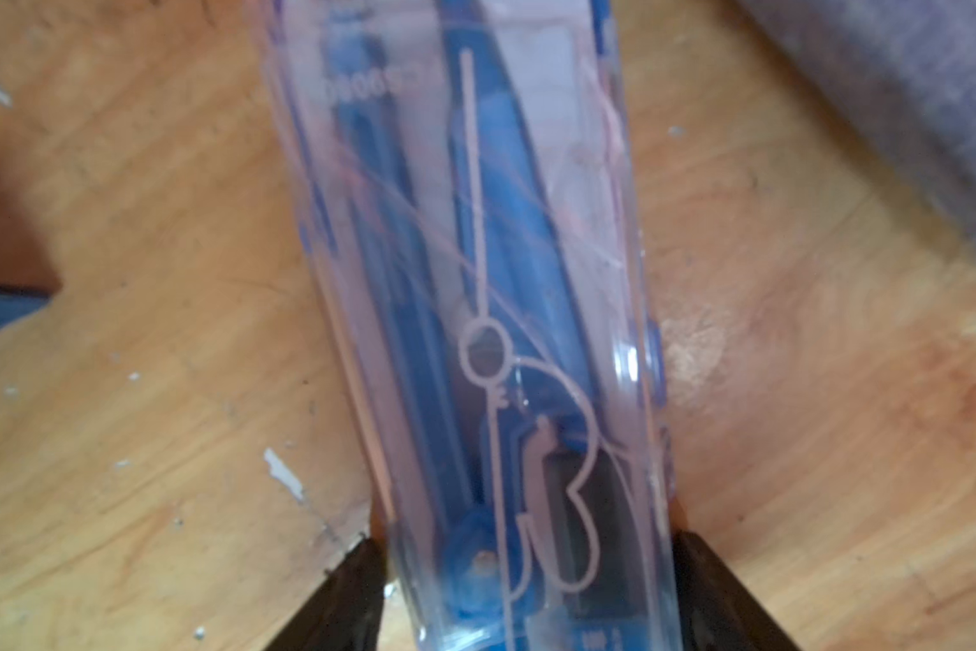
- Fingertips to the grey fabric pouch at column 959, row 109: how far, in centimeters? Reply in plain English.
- The gap between the jaw tips and the grey fabric pouch at column 959, row 109 is about 10.0 cm.
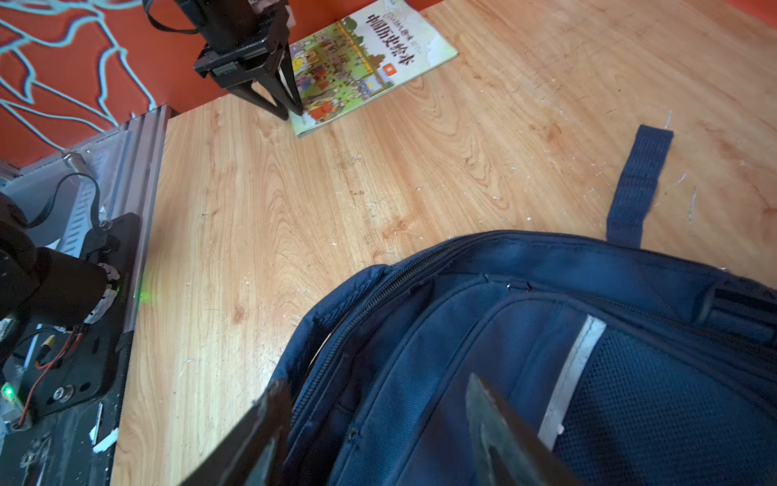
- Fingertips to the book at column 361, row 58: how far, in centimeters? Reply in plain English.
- The gap between the jaw tips and the book at column 361, row 58 is about 41.6 cm.
